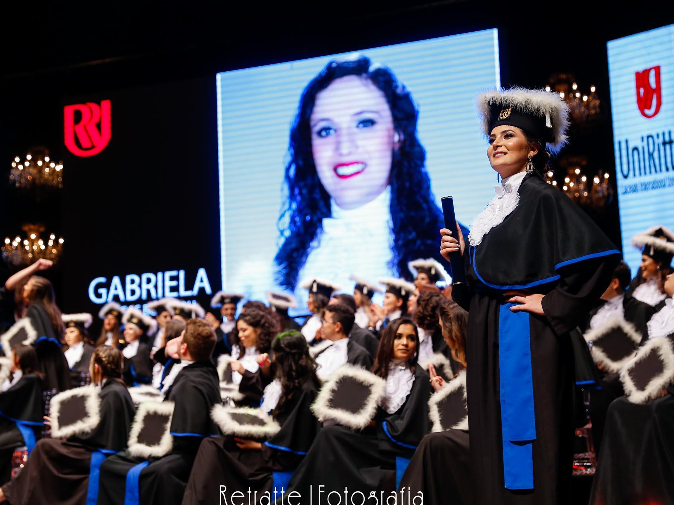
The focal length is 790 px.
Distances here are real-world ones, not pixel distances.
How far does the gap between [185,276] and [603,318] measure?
6.95 m

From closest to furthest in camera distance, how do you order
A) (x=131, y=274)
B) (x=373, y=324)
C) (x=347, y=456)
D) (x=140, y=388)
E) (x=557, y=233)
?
(x=557, y=233)
(x=347, y=456)
(x=140, y=388)
(x=373, y=324)
(x=131, y=274)

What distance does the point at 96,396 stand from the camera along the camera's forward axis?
19.4 feet

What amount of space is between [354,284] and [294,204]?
1620mm

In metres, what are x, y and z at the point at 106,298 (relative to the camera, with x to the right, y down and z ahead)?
(-3.73, 0.75, 12.74)

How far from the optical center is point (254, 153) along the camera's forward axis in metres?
12.0

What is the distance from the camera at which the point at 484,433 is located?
258 centimetres

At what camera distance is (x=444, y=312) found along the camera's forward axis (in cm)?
505

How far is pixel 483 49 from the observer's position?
1068 centimetres

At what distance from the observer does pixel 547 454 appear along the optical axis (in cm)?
245

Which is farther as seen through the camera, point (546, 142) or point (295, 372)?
point (295, 372)

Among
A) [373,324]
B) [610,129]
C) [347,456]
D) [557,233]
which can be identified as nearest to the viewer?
[557,233]

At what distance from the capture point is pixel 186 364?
607 cm

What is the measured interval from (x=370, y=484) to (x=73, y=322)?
5.96 m

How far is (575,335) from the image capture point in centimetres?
532

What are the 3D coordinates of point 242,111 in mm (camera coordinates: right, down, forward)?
(-1449, -2176, 12152)

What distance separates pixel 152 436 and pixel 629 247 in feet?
22.4

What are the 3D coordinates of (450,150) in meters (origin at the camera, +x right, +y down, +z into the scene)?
(1.54, -1.39, 10.81)

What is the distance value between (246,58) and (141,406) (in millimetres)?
8352

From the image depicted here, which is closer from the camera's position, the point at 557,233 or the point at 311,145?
the point at 557,233

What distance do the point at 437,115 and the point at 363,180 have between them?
4.51 ft

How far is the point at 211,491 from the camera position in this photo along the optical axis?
5124 millimetres

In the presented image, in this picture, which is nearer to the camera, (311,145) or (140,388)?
(140,388)
